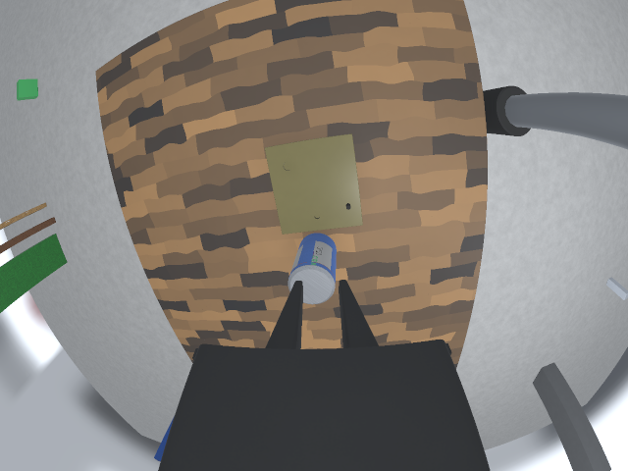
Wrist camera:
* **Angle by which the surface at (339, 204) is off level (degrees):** 0 deg
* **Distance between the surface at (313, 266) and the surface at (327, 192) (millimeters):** 133 mm
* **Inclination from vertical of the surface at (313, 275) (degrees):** 89 deg
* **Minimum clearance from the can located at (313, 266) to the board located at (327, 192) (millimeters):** 6 mm
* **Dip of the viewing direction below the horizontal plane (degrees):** 67 deg
